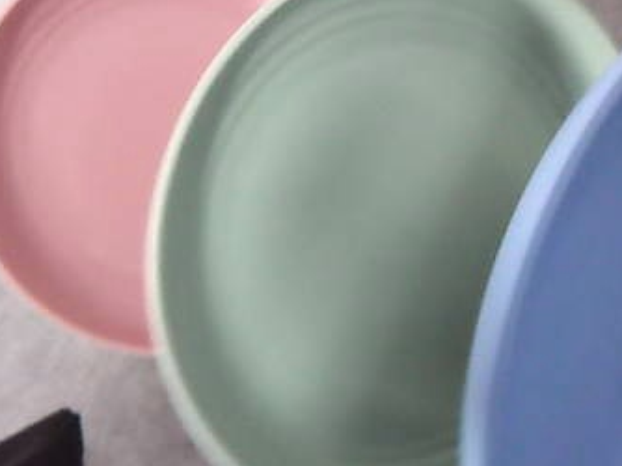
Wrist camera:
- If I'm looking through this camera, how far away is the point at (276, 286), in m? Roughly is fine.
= 0.28
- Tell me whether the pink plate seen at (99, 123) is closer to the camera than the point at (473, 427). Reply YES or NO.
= NO.
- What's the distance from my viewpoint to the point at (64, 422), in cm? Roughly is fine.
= 12
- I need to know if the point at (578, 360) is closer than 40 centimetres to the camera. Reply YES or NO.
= YES.
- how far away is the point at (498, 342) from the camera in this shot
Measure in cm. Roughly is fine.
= 15
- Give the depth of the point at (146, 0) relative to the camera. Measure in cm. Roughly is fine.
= 41
